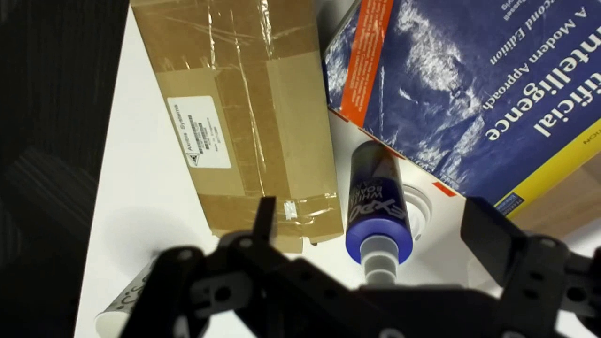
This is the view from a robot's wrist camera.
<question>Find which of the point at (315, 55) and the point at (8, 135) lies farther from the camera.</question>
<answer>The point at (8, 135) sits farther back.</answer>
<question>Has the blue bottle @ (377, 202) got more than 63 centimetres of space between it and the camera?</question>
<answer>No.</answer>
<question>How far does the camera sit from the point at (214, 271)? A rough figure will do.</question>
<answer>11 centimetres from the camera.</answer>
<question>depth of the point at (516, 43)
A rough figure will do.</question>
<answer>Its depth is about 27 centimetres.</answer>
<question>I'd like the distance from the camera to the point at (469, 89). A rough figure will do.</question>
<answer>Roughly 29 centimetres from the viewpoint.</answer>
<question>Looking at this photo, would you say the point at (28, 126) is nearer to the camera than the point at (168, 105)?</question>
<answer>No.</answer>
